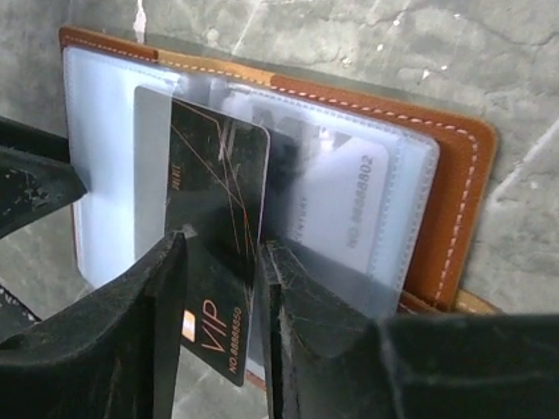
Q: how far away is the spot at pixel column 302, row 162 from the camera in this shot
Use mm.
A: 137
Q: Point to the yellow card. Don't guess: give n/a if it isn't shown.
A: n/a
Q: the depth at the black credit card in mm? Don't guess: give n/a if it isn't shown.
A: 146
